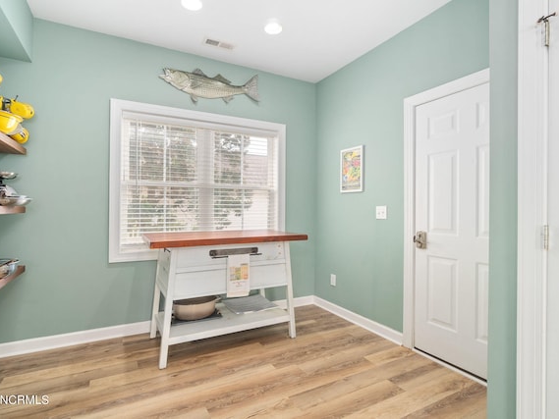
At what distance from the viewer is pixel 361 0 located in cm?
228

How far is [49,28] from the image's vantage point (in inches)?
97.1

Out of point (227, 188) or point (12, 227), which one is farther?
point (227, 188)

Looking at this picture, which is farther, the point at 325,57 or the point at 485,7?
the point at 325,57

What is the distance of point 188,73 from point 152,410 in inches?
111

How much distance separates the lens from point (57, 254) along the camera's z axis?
8.26 feet

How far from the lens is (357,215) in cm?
314

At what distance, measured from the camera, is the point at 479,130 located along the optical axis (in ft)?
6.98

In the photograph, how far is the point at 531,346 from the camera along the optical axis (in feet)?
3.93

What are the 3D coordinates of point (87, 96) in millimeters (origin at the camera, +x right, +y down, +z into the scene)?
(-1648, -971, 2609)

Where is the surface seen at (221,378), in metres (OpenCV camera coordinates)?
(-0.40, 1.15, 2.09)

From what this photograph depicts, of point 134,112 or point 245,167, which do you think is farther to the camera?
point 245,167

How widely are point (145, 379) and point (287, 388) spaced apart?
956 millimetres

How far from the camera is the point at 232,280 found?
2.42 meters

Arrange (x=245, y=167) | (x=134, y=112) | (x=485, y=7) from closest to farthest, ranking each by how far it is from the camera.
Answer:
(x=485, y=7) < (x=134, y=112) < (x=245, y=167)

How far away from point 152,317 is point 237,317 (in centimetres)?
76

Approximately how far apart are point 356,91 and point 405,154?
966 mm

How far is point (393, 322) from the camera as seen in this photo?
2.74 m

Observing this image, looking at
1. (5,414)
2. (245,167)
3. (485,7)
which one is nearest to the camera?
(5,414)

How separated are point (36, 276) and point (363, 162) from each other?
3.05 metres

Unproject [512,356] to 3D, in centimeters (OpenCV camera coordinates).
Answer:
(95, 60, 128)

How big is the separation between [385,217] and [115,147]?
2508 millimetres

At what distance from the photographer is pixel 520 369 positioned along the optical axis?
4.00 feet
